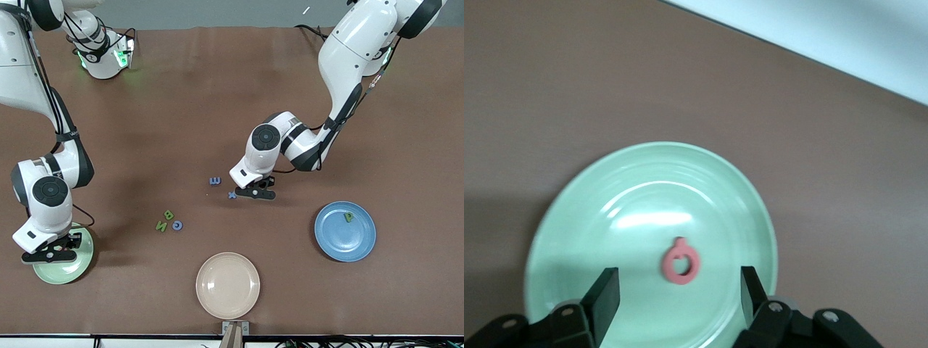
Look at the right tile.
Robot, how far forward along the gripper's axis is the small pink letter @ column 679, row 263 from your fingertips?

around 0.07 meters

